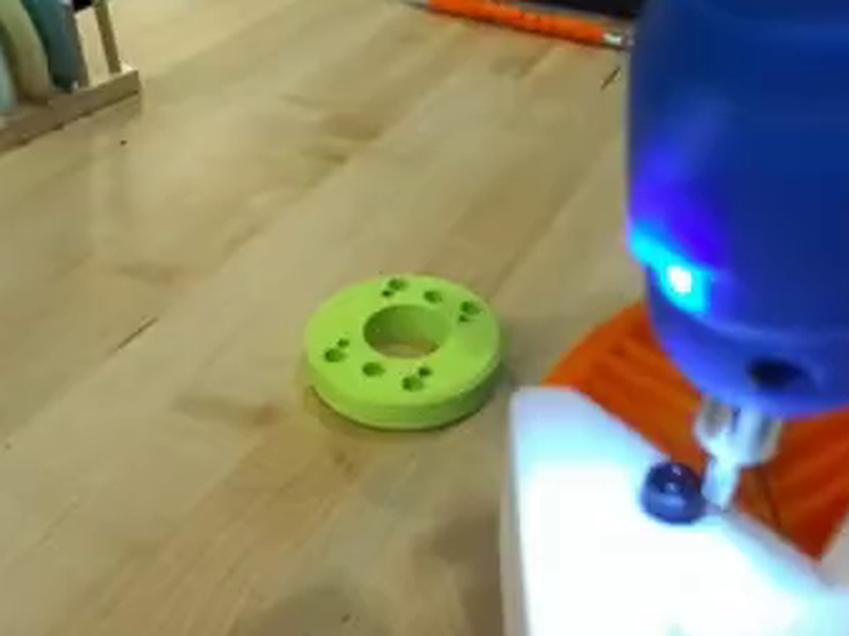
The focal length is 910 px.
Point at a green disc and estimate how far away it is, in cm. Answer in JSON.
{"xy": [405, 333], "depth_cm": 42.6}
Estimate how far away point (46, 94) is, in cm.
57.7
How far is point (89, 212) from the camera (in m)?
0.515
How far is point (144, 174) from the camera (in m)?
0.549
